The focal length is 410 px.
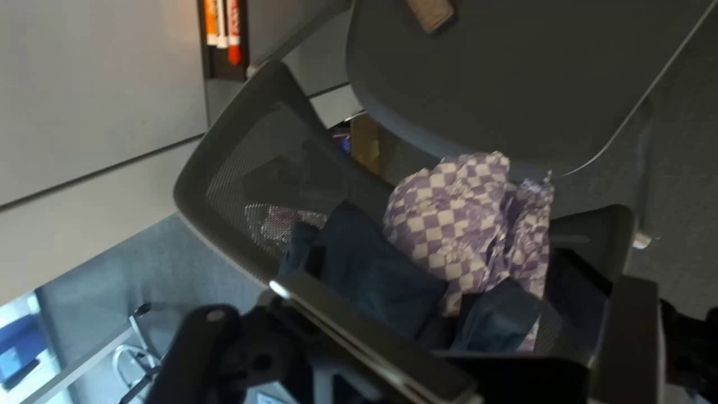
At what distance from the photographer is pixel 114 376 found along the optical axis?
243.7 centimetres

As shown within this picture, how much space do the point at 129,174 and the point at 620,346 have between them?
59.7 cm

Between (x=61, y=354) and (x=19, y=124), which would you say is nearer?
(x=19, y=124)

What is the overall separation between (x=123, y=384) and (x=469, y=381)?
2.93 m

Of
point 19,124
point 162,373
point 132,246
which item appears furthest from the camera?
point 132,246

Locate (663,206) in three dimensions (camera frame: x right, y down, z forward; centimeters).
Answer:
(81.7, 0.7, 111.3)

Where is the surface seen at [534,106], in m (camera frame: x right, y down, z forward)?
(0.265, -0.150, 0.631)

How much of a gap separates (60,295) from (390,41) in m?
2.92

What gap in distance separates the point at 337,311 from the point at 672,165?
49.98 inches

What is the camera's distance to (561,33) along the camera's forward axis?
22.89 inches

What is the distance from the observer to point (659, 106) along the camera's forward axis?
103.1cm

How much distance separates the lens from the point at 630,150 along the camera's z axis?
109.3cm

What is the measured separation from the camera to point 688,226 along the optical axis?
1.11 m

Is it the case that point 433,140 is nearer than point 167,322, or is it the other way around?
point 433,140

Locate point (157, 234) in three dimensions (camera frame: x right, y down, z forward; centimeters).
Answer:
(-101.6, 15.3, 206.1)

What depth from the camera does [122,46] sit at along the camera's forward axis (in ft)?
1.67

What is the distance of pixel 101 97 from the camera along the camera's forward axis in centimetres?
49.7

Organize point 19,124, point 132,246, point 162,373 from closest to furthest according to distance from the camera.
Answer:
1. point 162,373
2. point 19,124
3. point 132,246

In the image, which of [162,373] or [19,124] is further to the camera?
[19,124]

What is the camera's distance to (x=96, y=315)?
8.411ft

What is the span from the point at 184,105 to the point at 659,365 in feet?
2.19

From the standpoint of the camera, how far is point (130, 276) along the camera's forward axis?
2.28 metres

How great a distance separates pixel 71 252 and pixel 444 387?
0.56 metres
